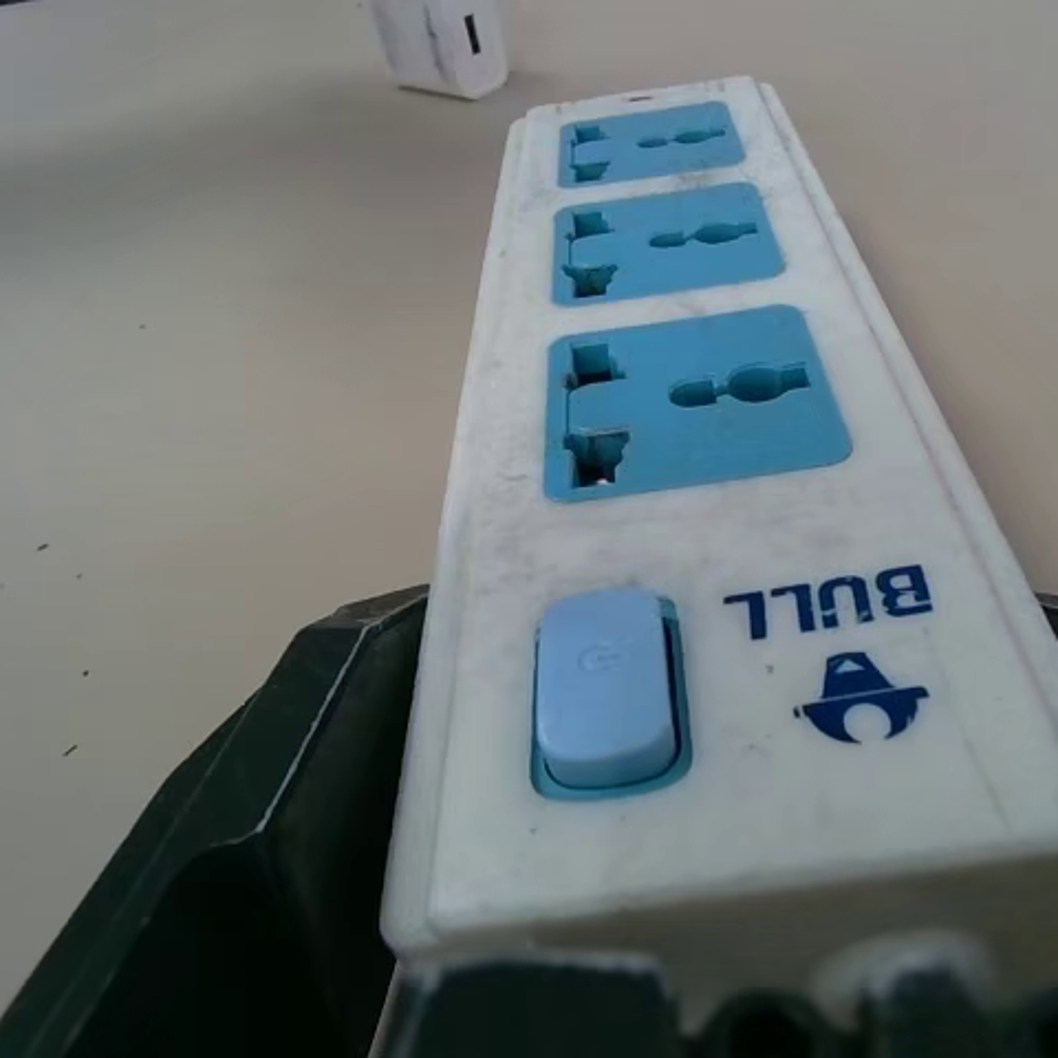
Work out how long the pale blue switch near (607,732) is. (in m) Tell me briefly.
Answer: Looks like 0.016 m.
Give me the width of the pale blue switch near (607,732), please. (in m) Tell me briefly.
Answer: Close to 0.010 m.
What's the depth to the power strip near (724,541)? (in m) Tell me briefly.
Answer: 0.078 m from the camera.
